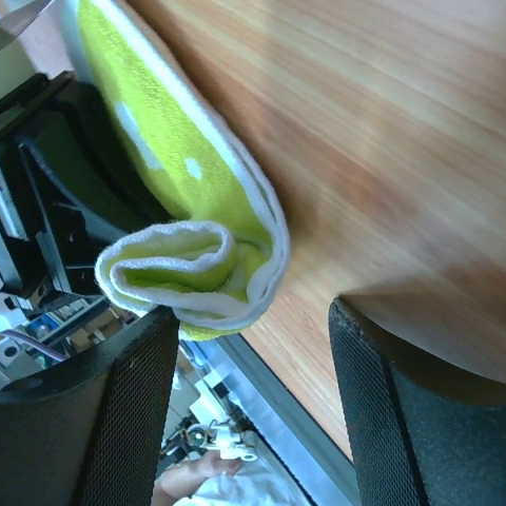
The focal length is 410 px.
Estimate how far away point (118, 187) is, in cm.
19.1
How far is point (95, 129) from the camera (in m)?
0.177
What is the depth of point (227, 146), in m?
0.125
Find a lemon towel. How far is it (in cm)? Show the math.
Pixel: (214, 264)
Edges: (164, 46), (203, 339)
Apparent span = √((203 - 164)² + (339 - 46)²) = 296 px
Actual span ≈ 9.6 cm
Depth = focal length × actual span / apparent span = 410 × 9.6 / 296 = 13.3 cm
